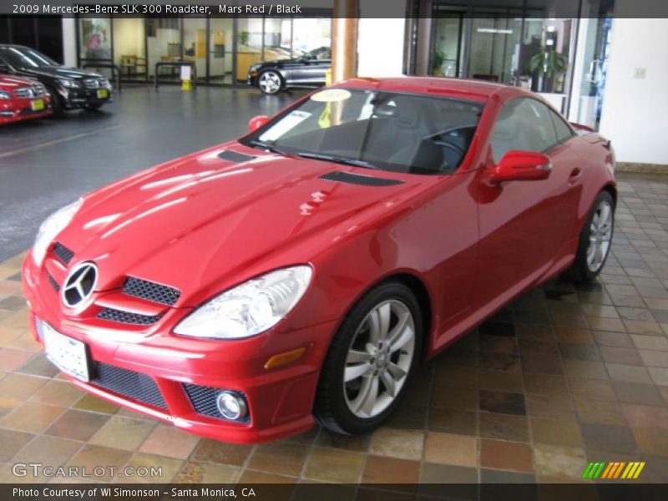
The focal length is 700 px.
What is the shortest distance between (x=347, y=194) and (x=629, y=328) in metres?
2.13

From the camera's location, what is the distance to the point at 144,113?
1472cm

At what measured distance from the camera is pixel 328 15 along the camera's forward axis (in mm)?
23047

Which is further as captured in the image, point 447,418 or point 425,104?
point 425,104

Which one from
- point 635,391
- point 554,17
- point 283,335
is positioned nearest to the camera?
point 283,335

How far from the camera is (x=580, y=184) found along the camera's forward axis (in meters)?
4.30

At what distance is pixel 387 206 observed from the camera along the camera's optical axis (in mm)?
2951

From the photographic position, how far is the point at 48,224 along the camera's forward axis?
10.8 ft

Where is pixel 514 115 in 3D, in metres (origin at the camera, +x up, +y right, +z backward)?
(0.75, 1.01, -3.92)

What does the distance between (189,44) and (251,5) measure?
8.93 ft

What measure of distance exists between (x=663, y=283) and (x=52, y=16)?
22497 millimetres

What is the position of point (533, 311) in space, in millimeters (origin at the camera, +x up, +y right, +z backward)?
(-378, 1248, -4398)

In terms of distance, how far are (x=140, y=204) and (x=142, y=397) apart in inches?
37.1

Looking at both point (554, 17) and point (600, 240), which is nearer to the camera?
point (600, 240)

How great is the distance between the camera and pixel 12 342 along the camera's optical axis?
145 inches

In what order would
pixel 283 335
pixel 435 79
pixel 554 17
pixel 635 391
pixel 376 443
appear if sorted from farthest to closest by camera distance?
pixel 554 17 → pixel 435 79 → pixel 635 391 → pixel 376 443 → pixel 283 335

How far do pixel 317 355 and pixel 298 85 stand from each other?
19.1 metres

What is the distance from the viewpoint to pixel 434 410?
3164 millimetres

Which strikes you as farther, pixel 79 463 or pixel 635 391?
pixel 635 391

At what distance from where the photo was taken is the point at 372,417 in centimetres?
290

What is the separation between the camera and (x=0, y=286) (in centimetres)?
447

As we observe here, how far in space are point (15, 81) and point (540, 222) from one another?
35.8 feet

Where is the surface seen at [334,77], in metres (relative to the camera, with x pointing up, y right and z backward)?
(1.81, 0.00, -7.37)
